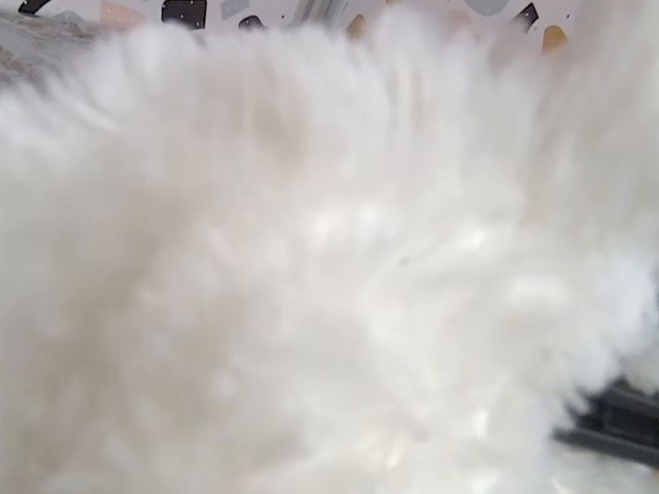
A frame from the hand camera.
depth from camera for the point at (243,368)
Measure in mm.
Depth: 59 mm.

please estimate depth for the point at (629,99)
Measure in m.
The camera is 0.069 m from the point at (629,99).

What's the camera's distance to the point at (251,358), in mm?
Estimated at 59 mm.

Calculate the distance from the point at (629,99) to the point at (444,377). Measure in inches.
Around 1.3 in, point to point.

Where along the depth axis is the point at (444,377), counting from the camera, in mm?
66 mm or so.

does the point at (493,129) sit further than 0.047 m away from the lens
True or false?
True.

